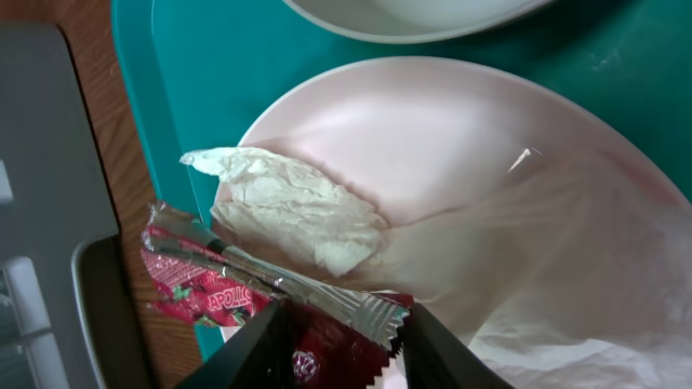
[INFO] estimated 3D distance, pixel x=169, y=77 to pixel x=382, y=54: 0.14 metres
[INFO] pixel x=177, y=70 depth: 0.20 metres
[INFO] pixel x=105, y=349 distance from lens: 0.25 metres
[INFO] pixel x=169, y=77 compared to pixel x=513, y=275, nearer: Pixel x=513, y=275
[INFO] real distance pixel x=105, y=349 to pixel x=443, y=139: 0.28 metres
[INFO] measured depth of pixel x=382, y=54: 0.13 metres
[INFO] pixel x=443, y=139 distance to camera: 0.12 metres
[INFO] measured depth of pixel x=534, y=146: 0.10 metres
